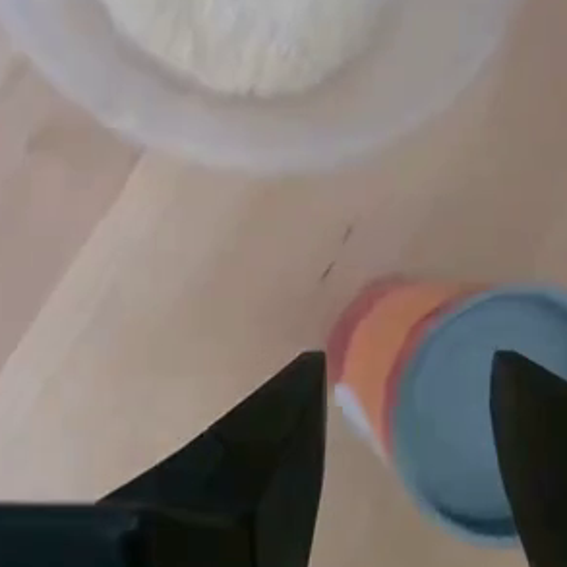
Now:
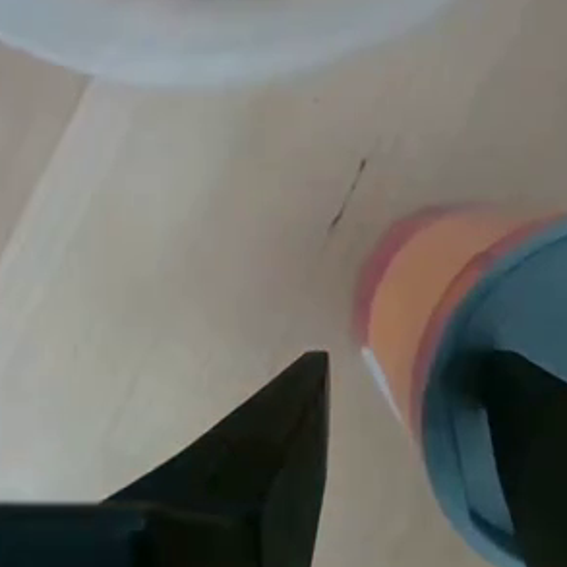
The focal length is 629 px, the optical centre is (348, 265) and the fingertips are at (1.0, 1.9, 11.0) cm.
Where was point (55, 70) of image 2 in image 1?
[114, 146]
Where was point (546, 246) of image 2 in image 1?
[474, 307]
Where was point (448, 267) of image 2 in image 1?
[407, 319]
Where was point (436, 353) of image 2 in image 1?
[401, 384]
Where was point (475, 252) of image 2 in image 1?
[427, 308]
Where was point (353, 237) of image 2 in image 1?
[337, 289]
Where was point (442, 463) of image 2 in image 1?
[410, 469]
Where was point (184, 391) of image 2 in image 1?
[186, 416]
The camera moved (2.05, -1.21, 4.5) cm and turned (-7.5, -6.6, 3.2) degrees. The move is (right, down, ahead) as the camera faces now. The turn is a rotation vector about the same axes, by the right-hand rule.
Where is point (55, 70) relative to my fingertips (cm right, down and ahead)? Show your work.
Match in image 1: (114, 146)
Lens distortion: small
With the camera's turn undone = (114, 146) rotated by (7.5, 6.6, -3.2) degrees = (179, 75)
Shift in x = 179 − 55 = 124 px
Pixels from centre = 179 − 348 = -169 px
Depth = (focal length × move right − pixels from centre × move ahead) ÷ shift = (629 × 2.05 − (-169) × 4.5) ÷ 124 = (1289.45 − (-760.5)) ÷ 124 = 2049.95 ÷ 124 = 16.5 cm
Right of the camera = (x − centre x) × depth ÷ focal length = (55 − 348) × 16.5 ÷ 629 = -7.7 cm
Down from the camera = (y − centre y) × depth ÷ focal length = (70 − 265) × 16.5 ÷ 629 = -5.1 cm
Offset = (right, down, depth) − fingertips = (-7.7, -5.1, 16.5) − (1.0, 1.9, 11.0) = (-8.7, -7.0, 5.5) cm
Between the fingers? no
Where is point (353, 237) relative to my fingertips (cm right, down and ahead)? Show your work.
Match in image 1: (337, 289)
Lens distortion: small
With the camera's turn undone = (337, 289) rotated by (7.5, 6.6, -3.2) degrees = (409, 205)
Shift in x = 409 − 353 = 56 px
Pixels from centre = 409 − 348 = 61 px
Depth = (focal length × move right − pixels from centre × move ahead) ÷ shift = (629 × 2.05 − 61 × 4.5) ÷ 56 = (1289.45 − 274.5) ÷ 56 = 1014.95 ÷ 56 = 18.1 cm
Right of the camera = (x − centre x) × depth ÷ focal length = (353 − 348) × 18.1 ÷ 629 = 0.1 cm
Down from the camera = (y − centre y) × depth ÷ focal length = (237 − 265) × 18.1 ÷ 629 = -0.8 cm
Offset = (right, down, depth) − fingertips = (0.1, -0.8, 18.1) − (1.0, 1.9, 11.0) = (-0.9, -2.7, 7.1) cm
Between the fingers? no
